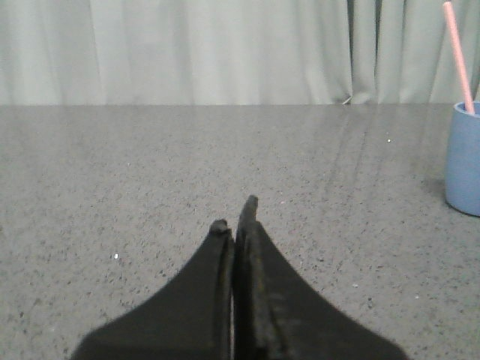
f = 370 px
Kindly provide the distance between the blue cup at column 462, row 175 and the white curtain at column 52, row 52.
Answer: 71.8 cm
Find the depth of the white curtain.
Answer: 71.8 cm
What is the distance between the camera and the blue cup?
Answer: 37.0 cm
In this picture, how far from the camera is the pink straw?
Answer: 38.0 cm
